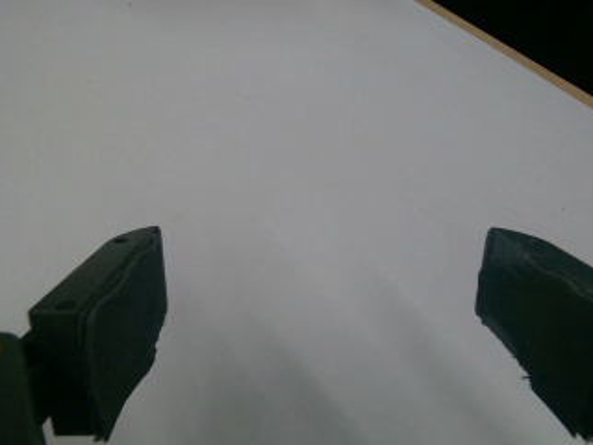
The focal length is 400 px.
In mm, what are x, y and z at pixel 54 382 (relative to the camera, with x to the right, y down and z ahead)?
(-38, 25, 62)

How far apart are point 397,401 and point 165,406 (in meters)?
0.072

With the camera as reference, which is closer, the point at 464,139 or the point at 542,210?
the point at 542,210

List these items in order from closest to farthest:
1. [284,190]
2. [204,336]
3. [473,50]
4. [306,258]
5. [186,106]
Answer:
1. [204,336]
2. [306,258]
3. [284,190]
4. [186,106]
5. [473,50]

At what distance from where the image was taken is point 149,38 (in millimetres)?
243

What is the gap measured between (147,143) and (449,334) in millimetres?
150

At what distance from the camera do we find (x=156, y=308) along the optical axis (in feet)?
0.291

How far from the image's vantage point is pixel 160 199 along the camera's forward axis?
0.162 meters

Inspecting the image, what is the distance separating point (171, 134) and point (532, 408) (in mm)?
184

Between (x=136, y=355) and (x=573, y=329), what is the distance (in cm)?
8.0

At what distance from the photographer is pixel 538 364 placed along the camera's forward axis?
7.7 cm

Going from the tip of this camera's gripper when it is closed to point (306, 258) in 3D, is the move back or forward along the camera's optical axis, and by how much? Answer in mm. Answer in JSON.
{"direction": "forward", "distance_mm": 48}

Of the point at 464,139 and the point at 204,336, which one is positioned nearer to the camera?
the point at 204,336

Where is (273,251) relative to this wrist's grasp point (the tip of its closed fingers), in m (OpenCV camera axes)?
(-0.015, 0.005, 0.046)

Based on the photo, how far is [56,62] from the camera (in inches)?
8.04

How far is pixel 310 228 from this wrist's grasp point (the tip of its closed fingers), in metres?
0.059

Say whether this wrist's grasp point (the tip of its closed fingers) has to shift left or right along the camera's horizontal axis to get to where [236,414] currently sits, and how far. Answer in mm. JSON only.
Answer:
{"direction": "left", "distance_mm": 24}

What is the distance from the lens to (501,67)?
35.7cm

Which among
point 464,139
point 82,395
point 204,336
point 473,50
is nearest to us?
point 82,395

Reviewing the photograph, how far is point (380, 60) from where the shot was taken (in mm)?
304

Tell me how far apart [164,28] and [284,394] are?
0.234 metres

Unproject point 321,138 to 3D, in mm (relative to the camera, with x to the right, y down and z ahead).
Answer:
(13, -45, 217)

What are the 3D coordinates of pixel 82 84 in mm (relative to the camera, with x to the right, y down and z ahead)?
(-107, -69, 198)

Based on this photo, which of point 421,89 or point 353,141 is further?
point 421,89

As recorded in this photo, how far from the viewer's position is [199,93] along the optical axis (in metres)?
0.217

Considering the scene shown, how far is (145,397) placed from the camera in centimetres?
11.3

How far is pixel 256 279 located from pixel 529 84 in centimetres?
32.3
